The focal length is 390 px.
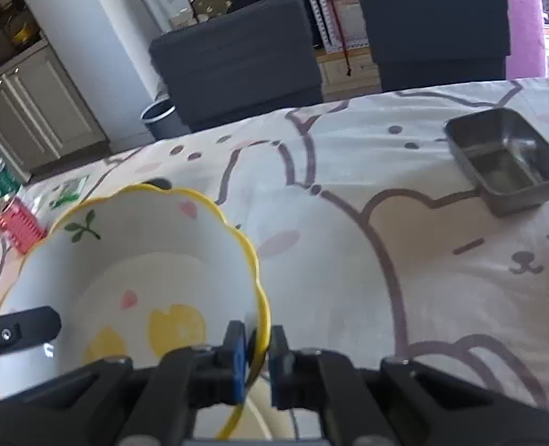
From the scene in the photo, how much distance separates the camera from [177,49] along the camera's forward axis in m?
0.88

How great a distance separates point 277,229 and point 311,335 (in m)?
0.14

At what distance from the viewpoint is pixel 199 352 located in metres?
0.09

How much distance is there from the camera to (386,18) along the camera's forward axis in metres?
0.87

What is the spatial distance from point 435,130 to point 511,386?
34.2cm

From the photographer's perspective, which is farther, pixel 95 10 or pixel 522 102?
pixel 95 10

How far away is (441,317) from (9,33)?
2.76m

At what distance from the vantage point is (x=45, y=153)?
8.273 ft

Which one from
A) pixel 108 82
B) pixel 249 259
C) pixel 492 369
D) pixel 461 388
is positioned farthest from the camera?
pixel 108 82

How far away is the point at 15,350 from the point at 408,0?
1.00m

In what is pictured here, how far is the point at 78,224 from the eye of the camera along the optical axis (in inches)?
7.32

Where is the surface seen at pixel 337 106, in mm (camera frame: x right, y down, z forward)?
(97, -179, 584)

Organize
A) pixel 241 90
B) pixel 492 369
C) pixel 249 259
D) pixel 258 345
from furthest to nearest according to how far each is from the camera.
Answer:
pixel 241 90 > pixel 492 369 > pixel 249 259 > pixel 258 345

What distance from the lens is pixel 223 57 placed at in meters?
0.90

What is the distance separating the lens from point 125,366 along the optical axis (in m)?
0.08

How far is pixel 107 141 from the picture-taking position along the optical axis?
8.009 feet

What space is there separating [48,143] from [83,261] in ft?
9.13

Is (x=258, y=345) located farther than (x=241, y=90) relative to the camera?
No

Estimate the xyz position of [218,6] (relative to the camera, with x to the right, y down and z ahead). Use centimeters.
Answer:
(-28.7, -116.5, 187.4)

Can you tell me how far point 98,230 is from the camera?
0.19m

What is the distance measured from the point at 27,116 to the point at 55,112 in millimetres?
255

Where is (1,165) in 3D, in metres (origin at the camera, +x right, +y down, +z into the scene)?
(-0.491, -0.111, 0.585)

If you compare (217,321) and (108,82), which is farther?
(108,82)
